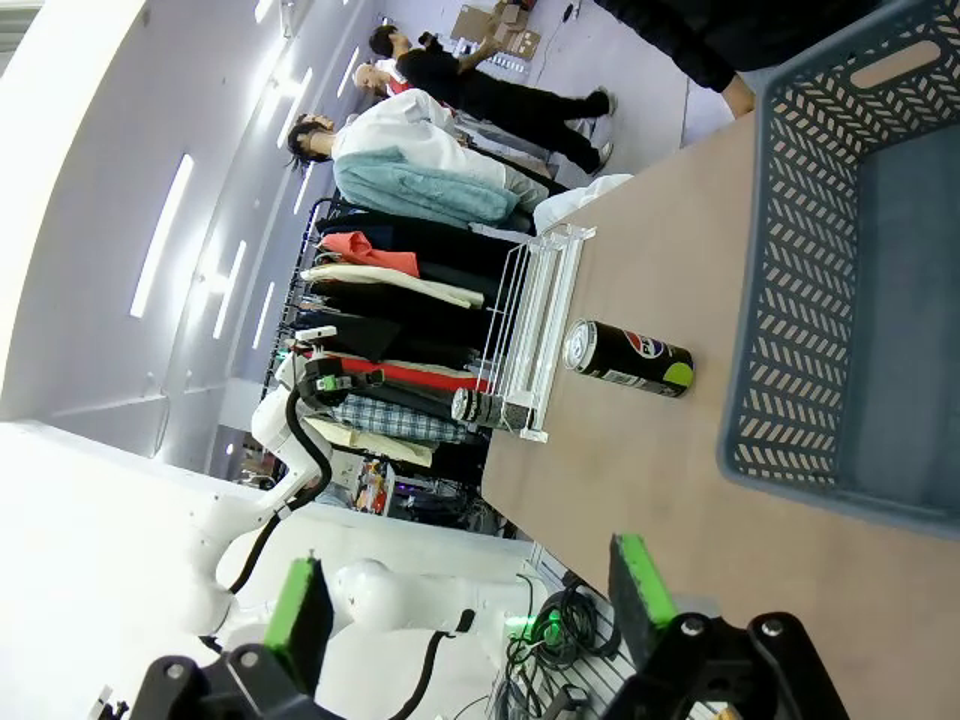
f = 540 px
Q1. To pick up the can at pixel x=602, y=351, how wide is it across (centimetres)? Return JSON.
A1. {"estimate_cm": 5.2}

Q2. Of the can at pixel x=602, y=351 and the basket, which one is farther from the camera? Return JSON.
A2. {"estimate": "can"}

